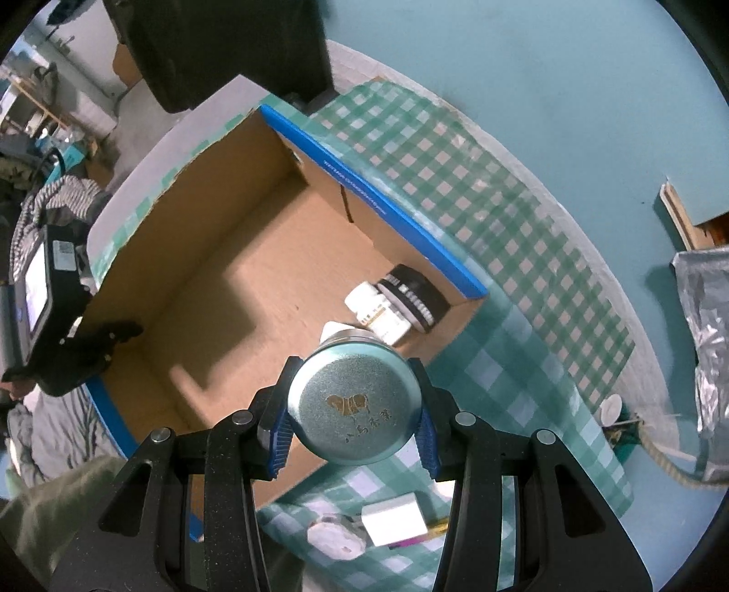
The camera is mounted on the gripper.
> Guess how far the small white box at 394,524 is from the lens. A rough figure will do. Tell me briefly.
I'd estimate 21 cm.
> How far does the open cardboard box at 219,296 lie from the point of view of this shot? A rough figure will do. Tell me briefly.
28 cm.
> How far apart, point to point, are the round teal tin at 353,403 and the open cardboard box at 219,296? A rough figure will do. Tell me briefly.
approx 25 cm
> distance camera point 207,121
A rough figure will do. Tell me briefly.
About 32 cm.
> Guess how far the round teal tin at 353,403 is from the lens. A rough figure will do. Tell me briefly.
8 cm.
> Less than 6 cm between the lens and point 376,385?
No
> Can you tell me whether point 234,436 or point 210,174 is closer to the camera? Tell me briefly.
Point 234,436, I think.
